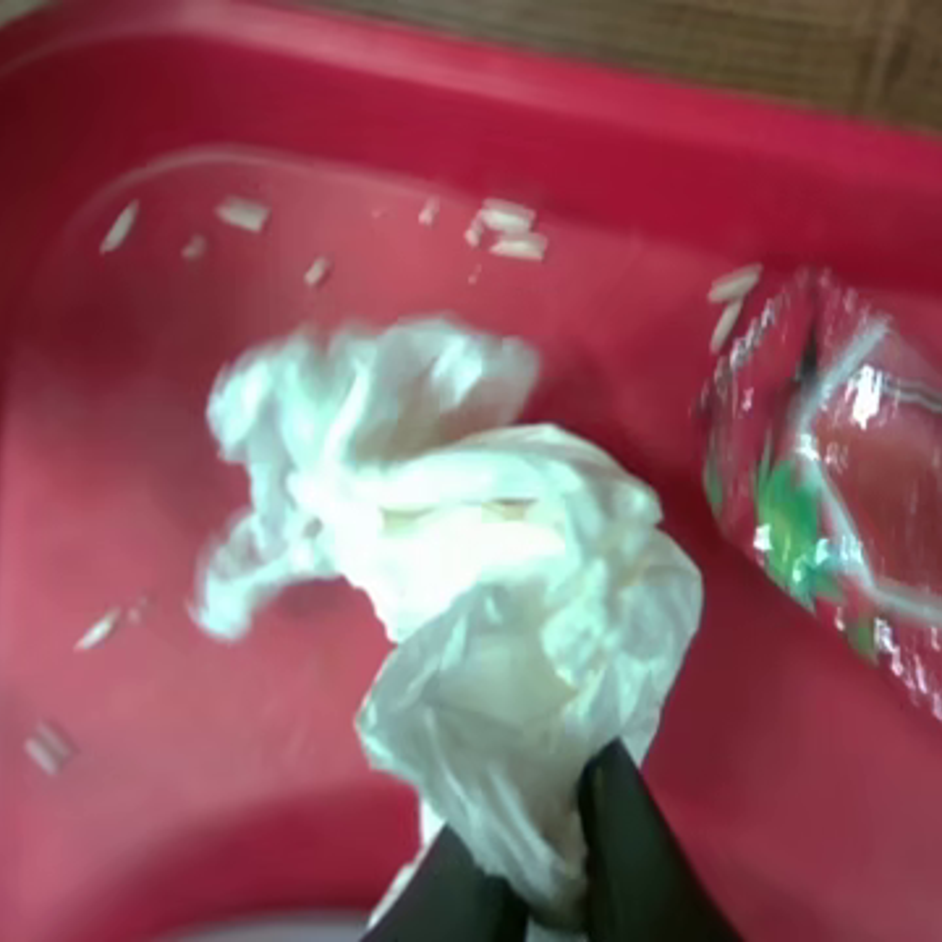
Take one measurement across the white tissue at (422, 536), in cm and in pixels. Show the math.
True size ~ 7.0 cm
Opposite edges: (228, 369), (653, 734)
Apparent size = sqrt((653 - 228)**2 + (734 - 369)**2) = 560 px
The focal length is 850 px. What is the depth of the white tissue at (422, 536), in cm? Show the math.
Distance from the camera = focal length * true size / apparent size = 850 * 7.0 / 560 = 10.6 cm
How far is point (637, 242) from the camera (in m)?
0.10
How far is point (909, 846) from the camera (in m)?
0.12
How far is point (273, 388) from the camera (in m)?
0.11
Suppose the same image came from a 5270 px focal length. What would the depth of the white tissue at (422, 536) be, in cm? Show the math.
Distance from the camera = focal length * true size / apparent size = 5270 * 7.0 / 560 = 65.9 cm
